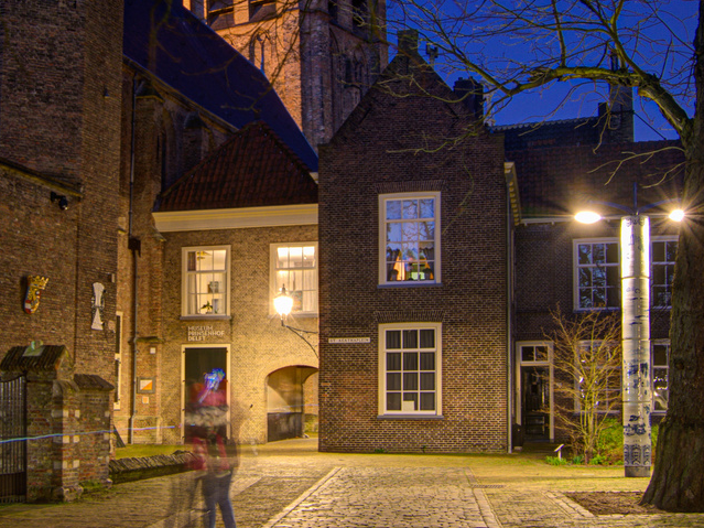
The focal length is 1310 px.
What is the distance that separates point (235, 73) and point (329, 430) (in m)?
20.2

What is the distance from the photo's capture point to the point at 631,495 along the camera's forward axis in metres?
16.8

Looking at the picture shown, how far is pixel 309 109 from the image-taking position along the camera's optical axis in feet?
176

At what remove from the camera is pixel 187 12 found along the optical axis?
46097 millimetres

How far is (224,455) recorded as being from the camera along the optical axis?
11956 mm

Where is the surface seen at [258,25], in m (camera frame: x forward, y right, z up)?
(10.23, -0.74, 1.88)

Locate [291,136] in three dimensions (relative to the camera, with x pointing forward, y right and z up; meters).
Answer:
(49.71, -2.30, 4.86)

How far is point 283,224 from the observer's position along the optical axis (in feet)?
102

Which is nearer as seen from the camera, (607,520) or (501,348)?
(607,520)

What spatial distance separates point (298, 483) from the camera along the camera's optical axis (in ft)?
64.1

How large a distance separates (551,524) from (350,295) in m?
15.0

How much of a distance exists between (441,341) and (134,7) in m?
15.5

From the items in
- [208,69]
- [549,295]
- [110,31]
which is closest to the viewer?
[208,69]

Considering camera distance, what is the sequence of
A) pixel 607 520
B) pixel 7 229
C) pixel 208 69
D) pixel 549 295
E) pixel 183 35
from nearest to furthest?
pixel 208 69
pixel 607 520
pixel 7 229
pixel 549 295
pixel 183 35

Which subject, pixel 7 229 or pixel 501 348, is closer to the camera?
pixel 7 229

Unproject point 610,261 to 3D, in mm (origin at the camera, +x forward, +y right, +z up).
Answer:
(33285, 6329, 103)

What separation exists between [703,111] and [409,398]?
49.2 feet

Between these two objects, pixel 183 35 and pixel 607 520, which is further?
pixel 183 35

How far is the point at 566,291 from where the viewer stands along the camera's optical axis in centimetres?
3334

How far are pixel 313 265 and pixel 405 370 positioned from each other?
12.4ft

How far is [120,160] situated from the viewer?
28946 millimetres

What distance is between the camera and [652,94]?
15.0m

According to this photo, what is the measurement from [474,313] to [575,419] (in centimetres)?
406
